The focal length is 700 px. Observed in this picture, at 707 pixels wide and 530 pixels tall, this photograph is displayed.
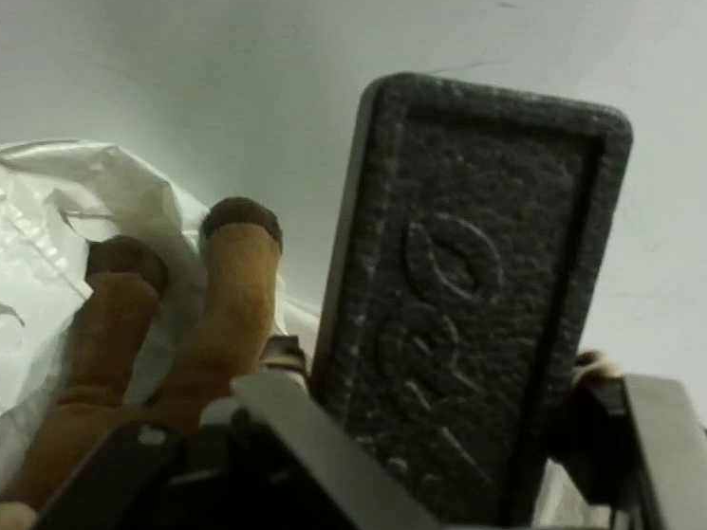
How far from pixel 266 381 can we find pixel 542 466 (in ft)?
0.192

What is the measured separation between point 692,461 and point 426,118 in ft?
0.233

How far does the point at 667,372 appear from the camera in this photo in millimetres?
321

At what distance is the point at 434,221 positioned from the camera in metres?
0.133

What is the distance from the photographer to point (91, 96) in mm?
283

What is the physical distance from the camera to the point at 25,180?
245 mm

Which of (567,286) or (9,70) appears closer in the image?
(567,286)

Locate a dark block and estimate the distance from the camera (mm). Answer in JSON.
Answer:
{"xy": [489, 247], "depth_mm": 135}

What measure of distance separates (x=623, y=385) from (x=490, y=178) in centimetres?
4.9

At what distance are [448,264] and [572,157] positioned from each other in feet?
0.099

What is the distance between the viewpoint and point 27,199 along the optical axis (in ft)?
0.799

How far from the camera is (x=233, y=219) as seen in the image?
0.269m

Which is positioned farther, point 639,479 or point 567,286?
point 567,286

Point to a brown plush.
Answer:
(228, 312)

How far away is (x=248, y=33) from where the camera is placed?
0.282 meters

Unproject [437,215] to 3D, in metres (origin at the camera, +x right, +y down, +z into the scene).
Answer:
(0.016, -0.009, 0.133)

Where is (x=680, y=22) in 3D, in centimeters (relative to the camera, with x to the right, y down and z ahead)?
(12.9, -9.6, 29.1)

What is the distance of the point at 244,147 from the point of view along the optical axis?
0.291 meters

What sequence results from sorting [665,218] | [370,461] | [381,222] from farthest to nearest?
1. [665,218]
2. [381,222]
3. [370,461]
